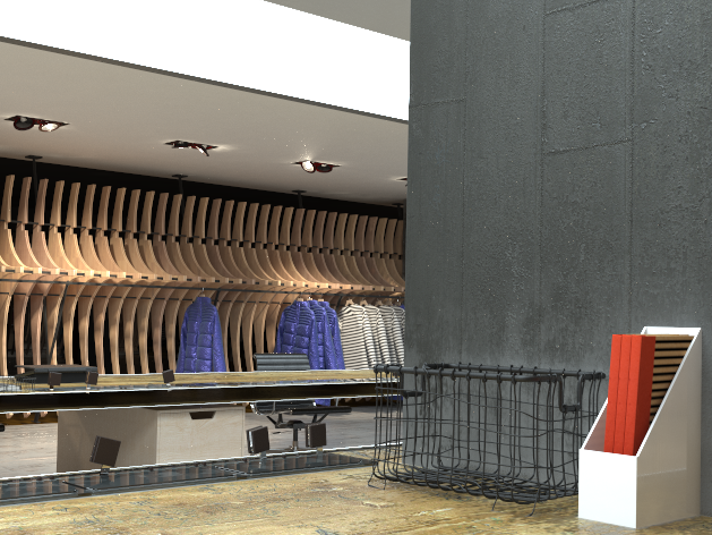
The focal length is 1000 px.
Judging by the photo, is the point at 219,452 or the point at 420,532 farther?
the point at 219,452

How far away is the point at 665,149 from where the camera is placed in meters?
2.19

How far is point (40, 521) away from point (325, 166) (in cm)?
912

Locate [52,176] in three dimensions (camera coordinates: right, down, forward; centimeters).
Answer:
(-395, -119, 1290)

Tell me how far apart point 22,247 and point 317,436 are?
8154 millimetres

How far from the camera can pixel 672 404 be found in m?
2.02

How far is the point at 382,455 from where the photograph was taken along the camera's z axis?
2860mm

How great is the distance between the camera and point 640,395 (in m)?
1.97

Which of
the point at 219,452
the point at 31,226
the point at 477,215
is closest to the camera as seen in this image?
the point at 477,215

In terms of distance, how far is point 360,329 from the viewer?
39.8ft

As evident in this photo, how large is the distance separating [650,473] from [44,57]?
5449 millimetres

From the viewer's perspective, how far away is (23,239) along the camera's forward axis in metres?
10.1

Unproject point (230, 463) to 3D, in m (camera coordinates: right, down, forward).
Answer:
(-0.32, 0.50, 2.55)

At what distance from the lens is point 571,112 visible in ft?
7.78

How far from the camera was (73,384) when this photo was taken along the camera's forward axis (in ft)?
17.1

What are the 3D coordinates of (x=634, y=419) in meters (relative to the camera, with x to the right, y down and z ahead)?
(0.54, 0.29, 1.96)

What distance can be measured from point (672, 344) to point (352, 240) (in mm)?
11263

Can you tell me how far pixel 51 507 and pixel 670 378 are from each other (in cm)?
126

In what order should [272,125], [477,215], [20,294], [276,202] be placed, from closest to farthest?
1. [477,215]
2. [272,125]
3. [20,294]
4. [276,202]

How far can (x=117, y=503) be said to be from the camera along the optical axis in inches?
78.9

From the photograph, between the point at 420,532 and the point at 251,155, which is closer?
the point at 420,532

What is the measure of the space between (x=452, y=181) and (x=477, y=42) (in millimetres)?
358

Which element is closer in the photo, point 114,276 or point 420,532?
point 420,532
